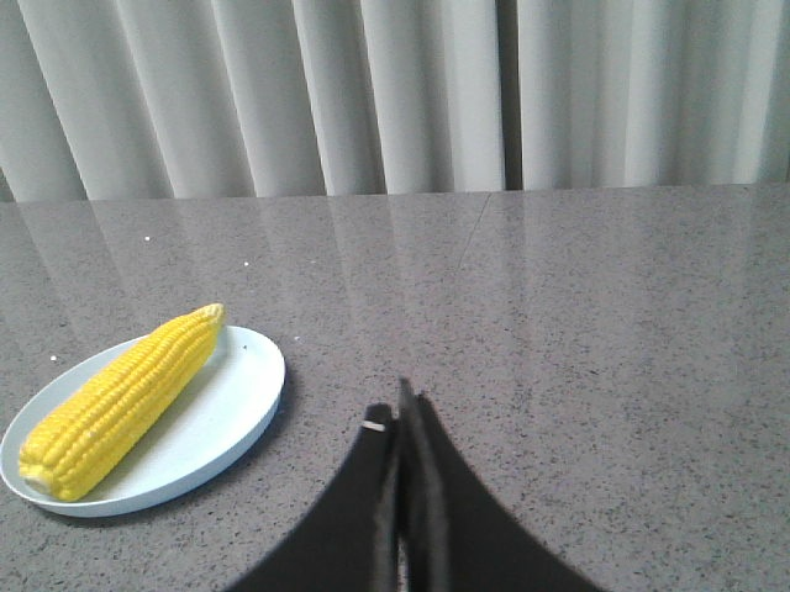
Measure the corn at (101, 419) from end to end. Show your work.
Physical span ≈ 18.4 cm
Endpoints: (34, 487), (218, 303)
Span in pixels = √((218 − 34)² + (487 − 303)²) = 260 px
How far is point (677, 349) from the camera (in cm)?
42.3
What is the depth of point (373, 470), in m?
0.087
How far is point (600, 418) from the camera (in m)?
0.372
